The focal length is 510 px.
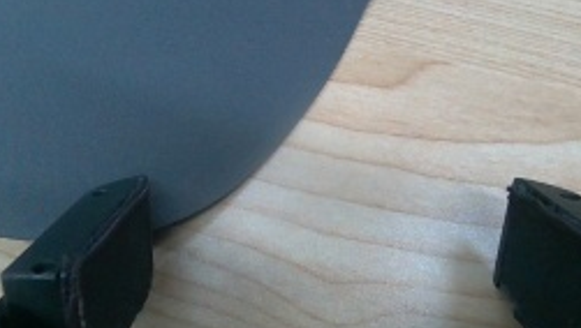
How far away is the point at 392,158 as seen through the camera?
0.120 meters

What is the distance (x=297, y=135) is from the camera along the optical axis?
0.122 meters

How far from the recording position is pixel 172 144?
0.366ft

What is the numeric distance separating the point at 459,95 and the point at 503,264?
0.048m

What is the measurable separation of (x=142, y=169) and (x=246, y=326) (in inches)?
1.58

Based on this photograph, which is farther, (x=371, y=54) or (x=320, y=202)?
(x=371, y=54)

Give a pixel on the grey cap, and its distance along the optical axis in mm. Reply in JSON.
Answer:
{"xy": [52, 51], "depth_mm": 103}

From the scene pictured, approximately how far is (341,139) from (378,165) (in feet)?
0.036

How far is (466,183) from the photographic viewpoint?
0.116 metres

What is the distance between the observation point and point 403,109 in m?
0.127

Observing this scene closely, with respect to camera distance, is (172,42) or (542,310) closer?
(542,310)

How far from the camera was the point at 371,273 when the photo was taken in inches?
4.12

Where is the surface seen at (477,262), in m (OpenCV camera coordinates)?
(0.040, 0.021, 0.107)

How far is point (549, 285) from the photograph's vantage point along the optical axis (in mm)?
77

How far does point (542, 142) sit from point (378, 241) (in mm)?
49

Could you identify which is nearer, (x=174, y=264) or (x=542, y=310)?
(x=542, y=310)

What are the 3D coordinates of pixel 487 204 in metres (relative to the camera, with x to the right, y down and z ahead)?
(0.044, 0.009, 0.114)

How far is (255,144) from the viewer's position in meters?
0.118
